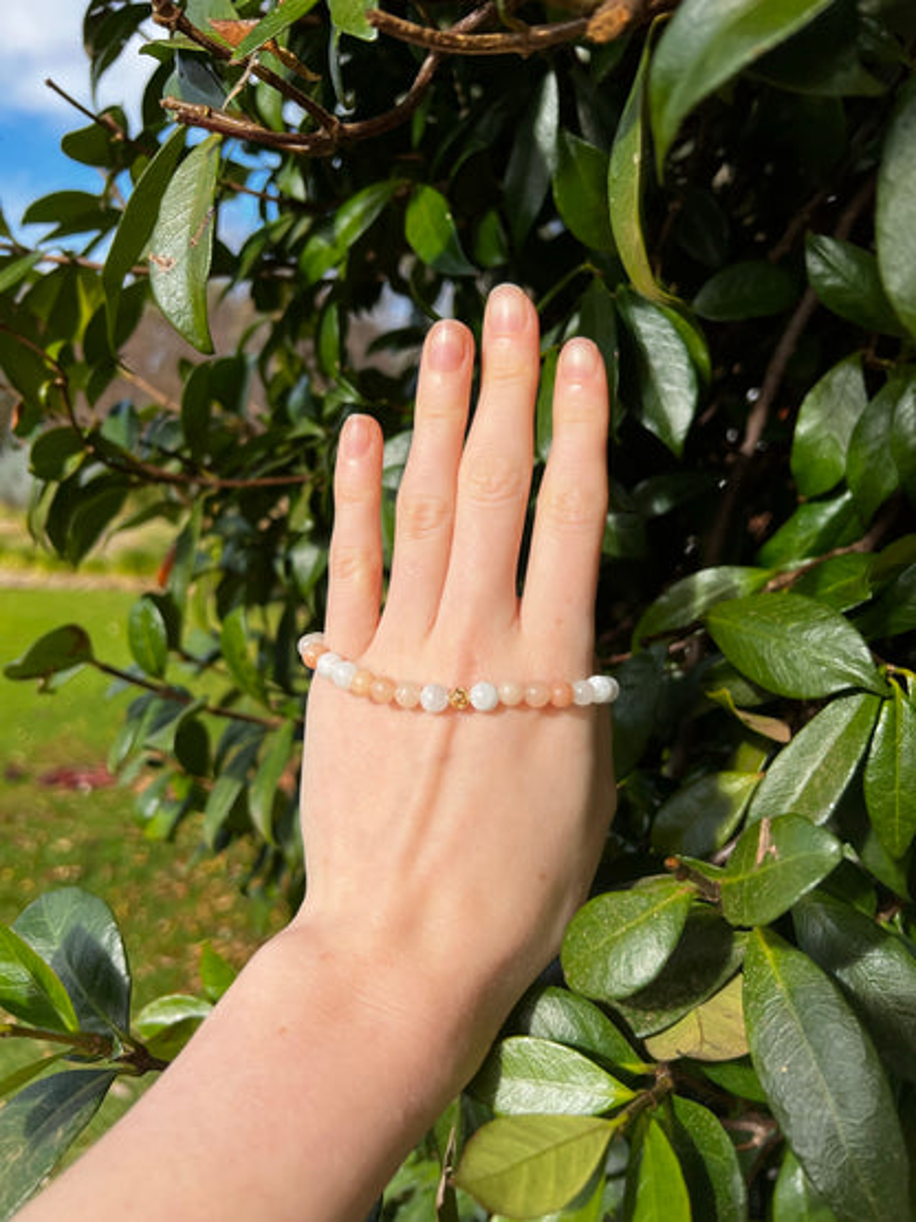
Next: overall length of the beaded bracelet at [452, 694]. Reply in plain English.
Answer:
Maybe 0.084 metres.
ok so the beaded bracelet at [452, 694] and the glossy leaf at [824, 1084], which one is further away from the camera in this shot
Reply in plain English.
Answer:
It's the beaded bracelet.
